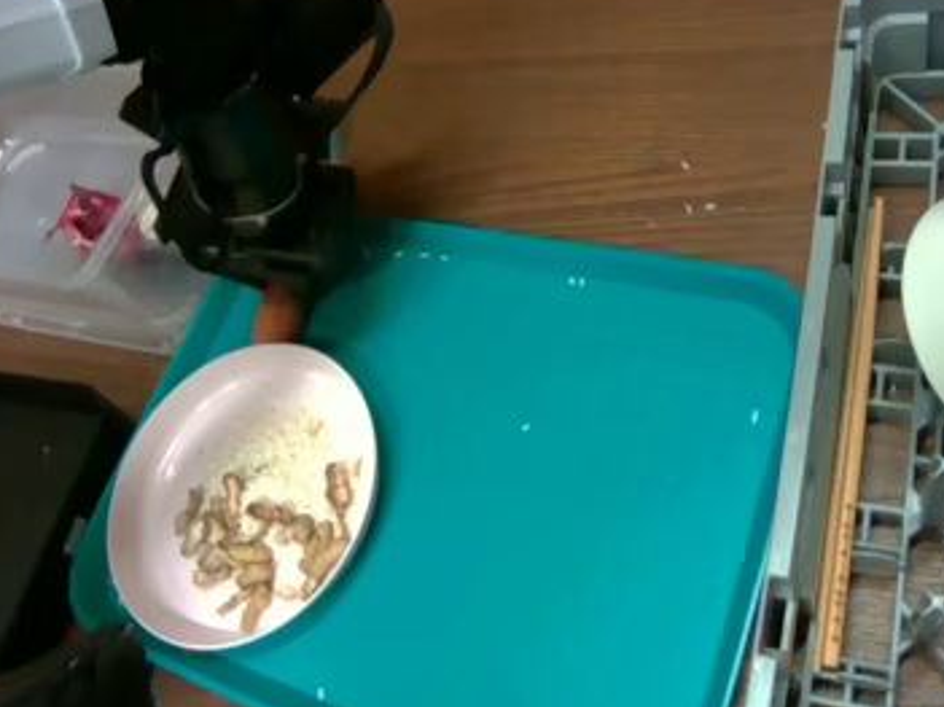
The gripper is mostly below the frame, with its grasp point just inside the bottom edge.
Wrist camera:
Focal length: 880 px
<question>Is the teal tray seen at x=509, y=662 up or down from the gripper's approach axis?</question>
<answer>down</answer>
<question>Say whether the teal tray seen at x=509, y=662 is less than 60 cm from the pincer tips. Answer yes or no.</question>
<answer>yes</answer>
